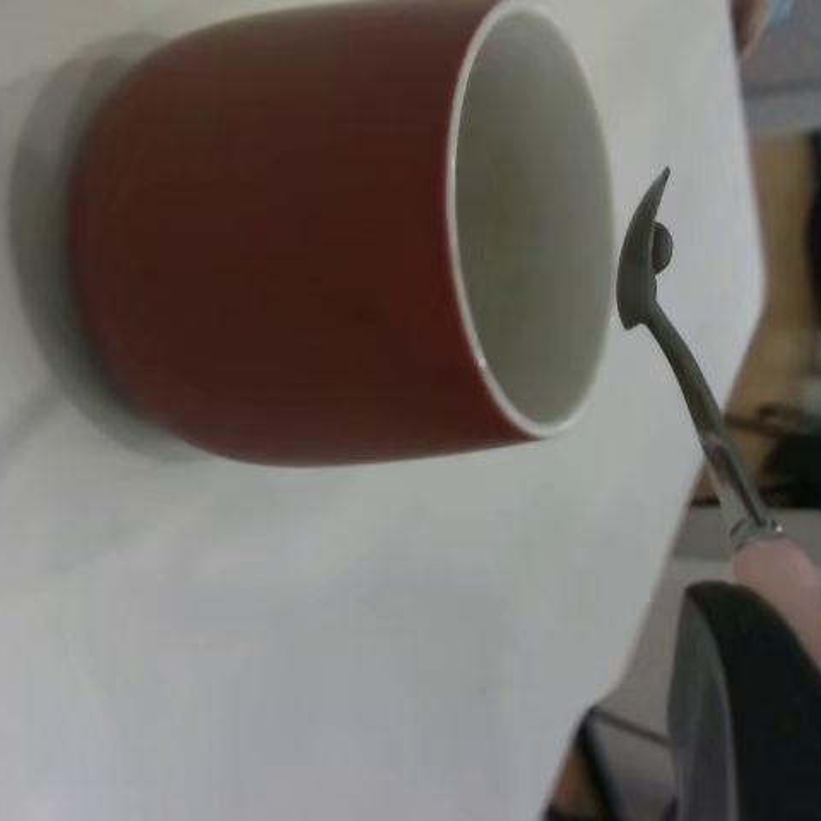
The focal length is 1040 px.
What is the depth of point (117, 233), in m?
0.194
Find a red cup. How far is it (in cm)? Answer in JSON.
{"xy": [344, 248], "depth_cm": 17.0}
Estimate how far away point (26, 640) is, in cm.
20.3
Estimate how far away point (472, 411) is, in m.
0.180
